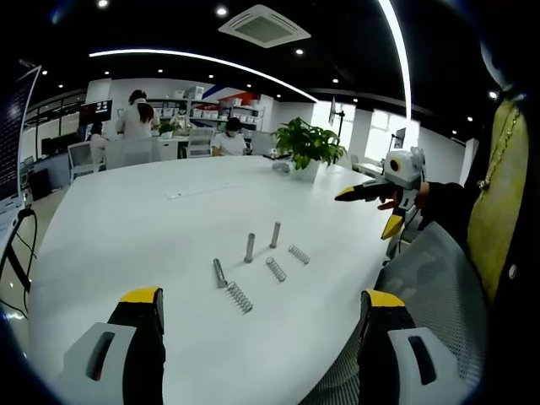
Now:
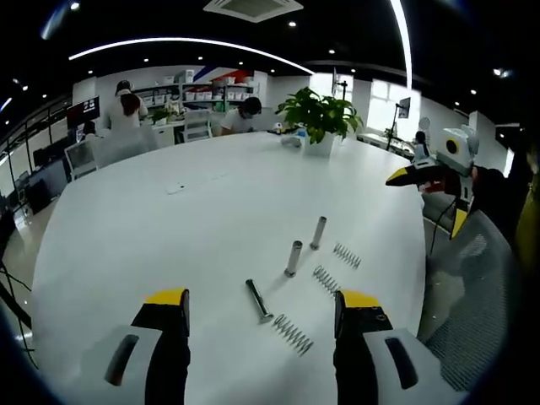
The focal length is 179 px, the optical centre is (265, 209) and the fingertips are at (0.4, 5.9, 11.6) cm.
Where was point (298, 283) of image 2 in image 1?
[252, 268]
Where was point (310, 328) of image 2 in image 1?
[255, 299]
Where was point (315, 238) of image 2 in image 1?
[273, 239]
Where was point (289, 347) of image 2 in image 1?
[235, 306]
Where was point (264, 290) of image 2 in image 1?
[225, 267]
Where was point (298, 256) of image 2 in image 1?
[252, 246]
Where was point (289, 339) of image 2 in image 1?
[236, 301]
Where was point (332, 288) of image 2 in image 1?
[278, 274]
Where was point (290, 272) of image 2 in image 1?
[248, 259]
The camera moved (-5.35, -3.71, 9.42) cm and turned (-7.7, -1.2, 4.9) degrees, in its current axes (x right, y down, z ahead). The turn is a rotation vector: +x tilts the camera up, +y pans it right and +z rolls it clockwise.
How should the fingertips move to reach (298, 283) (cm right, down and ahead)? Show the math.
Match in image 1: (252, 268)
Lens distortion: too large to triangulate
Depth ≈ 22.5 cm
Right of the camera ≈ 4.4 cm
Down from the camera ≈ 10.1 cm
From the fingertips = (right, down, depth) - fingertips = (4.4, 10.1, 22.5) - (0.4, 5.9, 11.6) = (4.0, 4.2, 10.9) cm
Between the fingers? no
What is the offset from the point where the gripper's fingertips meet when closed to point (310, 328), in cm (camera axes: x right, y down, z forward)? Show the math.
Match in image 1: (255, 299)
Lens distortion: too large to triangulate
Depth ≈ 16.9 cm
Right of the camera ≈ 5.1 cm
Down from the camera ≈ 13.8 cm
From the fingertips = (right, down, depth) - fingertips = (5.1, 13.8, 16.9) - (0.4, 5.9, 11.6) = (4.7, 7.9, 5.3) cm
Between the fingers? no
